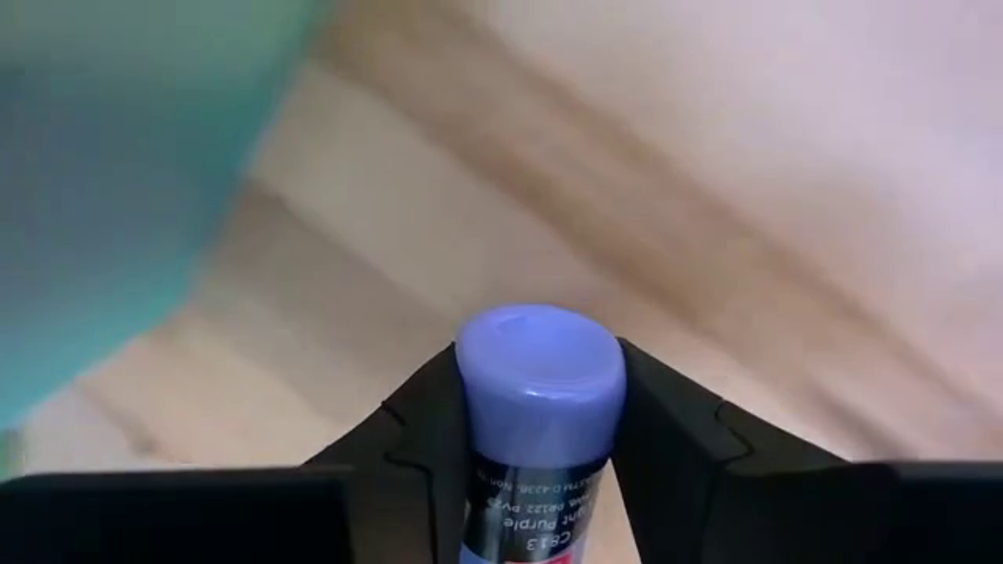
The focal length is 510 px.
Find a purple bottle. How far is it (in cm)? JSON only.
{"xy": [538, 354], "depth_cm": 8.9}
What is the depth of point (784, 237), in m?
0.100
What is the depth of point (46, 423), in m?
0.151
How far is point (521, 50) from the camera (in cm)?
9.8
